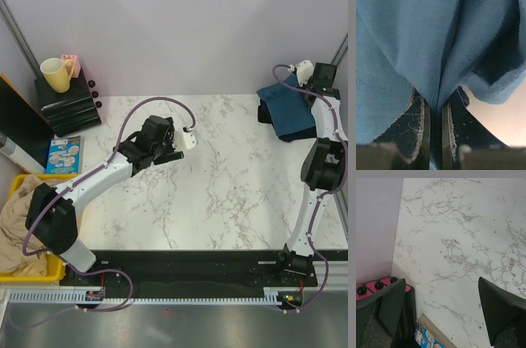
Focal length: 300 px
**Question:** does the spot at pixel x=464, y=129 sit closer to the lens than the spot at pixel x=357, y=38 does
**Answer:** yes

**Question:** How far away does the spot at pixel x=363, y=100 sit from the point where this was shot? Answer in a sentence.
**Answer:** I'd say 18.0 centimetres.

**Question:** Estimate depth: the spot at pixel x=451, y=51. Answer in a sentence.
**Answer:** That's 11.6 centimetres.

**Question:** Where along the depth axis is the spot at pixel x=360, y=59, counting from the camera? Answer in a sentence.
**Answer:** The depth is 17.3 centimetres.

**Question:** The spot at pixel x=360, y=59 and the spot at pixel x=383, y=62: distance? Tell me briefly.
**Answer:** Somewhere around 1.5 centimetres.

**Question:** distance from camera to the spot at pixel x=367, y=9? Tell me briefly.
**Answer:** About 15.5 centimetres from the camera.

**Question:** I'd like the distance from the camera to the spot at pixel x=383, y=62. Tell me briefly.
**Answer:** Close to 16.8 centimetres.

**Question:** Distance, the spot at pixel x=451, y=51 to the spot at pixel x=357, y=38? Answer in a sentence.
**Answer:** They're about 7.6 centimetres apart.

